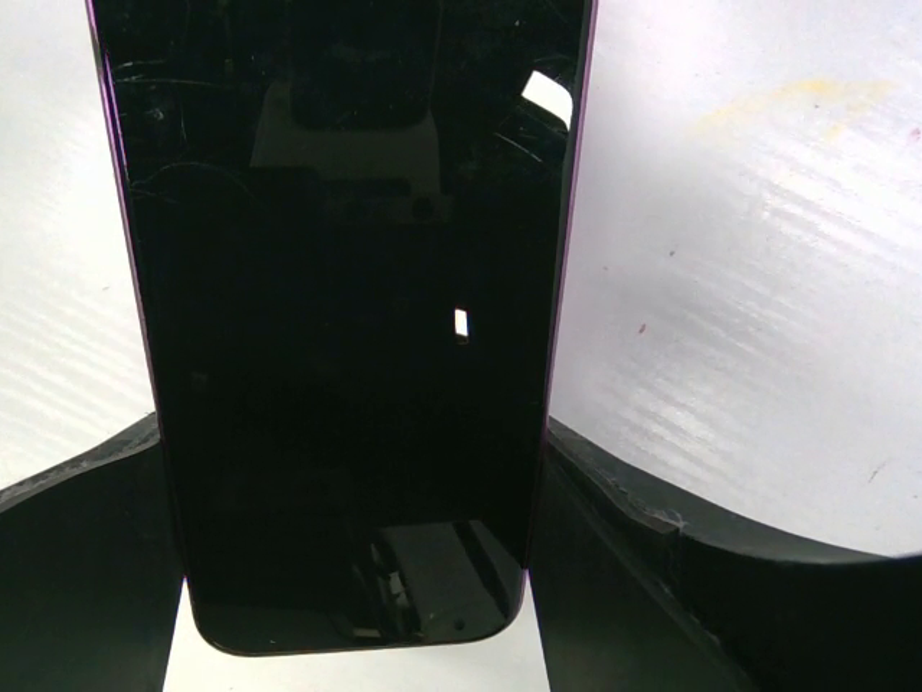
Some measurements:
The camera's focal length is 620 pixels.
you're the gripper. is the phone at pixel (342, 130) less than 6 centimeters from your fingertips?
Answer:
Nope
